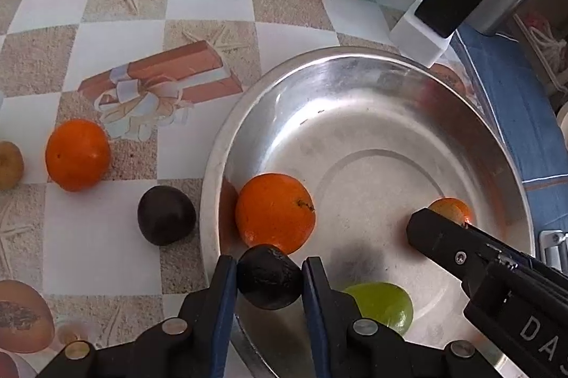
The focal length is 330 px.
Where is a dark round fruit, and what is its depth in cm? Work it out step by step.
Position in the image: (164, 211)
Edges: (153, 186), (176, 240)
Size in the image = √((176 - 153)² + (240 - 186)²) = 59 px
Actual size ≈ 2.8 cm
Distance = focal length × actual size / size in the image = 330 × 2.8 / 59 = 15.7 cm
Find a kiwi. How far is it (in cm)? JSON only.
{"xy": [5, 163], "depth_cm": 13.3}
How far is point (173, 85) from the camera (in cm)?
19.1
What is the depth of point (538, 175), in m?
0.257
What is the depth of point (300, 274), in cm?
12.2
